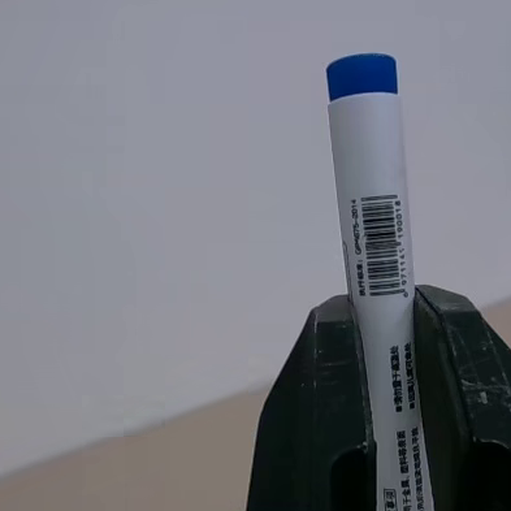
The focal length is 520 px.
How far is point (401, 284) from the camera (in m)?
0.088
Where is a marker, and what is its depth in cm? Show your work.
Position in the image: (364, 103)
Edge pixels: (352, 304), (412, 298)
Size in pixels = √((412 − 352)² + (304 − 298)²) = 60 px
Physical size ≈ 1.0 cm
Depth = focal length × physical size ÷ size in pixels = 520 × 1.0 ÷ 60 = 8.7 cm
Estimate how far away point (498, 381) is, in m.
0.066
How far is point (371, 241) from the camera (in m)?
0.086
